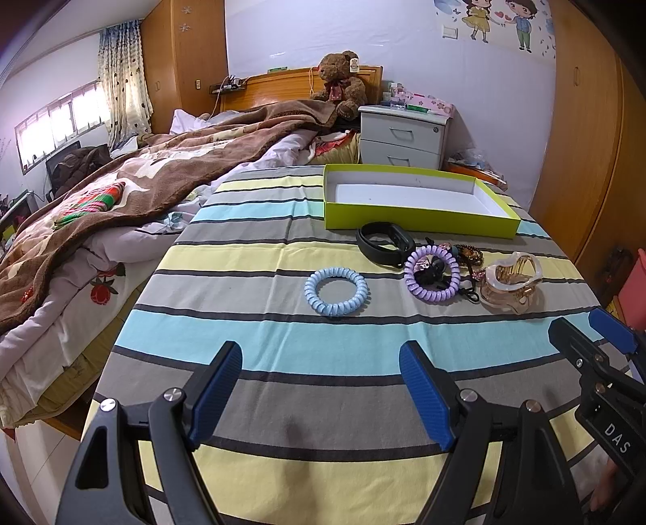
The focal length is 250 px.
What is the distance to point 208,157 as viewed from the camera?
80.1 cm

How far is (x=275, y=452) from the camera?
4.64 inches

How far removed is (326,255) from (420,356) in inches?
6.52

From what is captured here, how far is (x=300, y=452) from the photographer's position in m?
0.119

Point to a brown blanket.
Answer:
(133, 181)

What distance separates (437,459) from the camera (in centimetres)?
10.7

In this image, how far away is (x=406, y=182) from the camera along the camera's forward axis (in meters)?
0.380

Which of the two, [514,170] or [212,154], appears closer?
[212,154]

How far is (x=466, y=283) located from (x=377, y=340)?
11.8 cm

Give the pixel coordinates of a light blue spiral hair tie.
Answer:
(335, 291)

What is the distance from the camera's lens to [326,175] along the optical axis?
373 mm

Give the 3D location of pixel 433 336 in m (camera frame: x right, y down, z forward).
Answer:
(0.089, 0.046, 0.176)

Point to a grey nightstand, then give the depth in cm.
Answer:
(404, 137), 92.6 cm

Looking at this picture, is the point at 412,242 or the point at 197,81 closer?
the point at 412,242

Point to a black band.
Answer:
(384, 238)

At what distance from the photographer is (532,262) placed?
0.191 meters

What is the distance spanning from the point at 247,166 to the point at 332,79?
86.6 cm

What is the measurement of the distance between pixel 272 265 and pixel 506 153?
60.50 inches

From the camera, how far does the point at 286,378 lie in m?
0.156

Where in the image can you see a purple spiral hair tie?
(432, 279)

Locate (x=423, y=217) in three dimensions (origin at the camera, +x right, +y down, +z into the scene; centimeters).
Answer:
(12.1, -7.0, 26.7)

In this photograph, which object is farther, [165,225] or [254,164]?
[254,164]

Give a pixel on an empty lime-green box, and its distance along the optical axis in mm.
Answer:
[418, 200], 340 mm
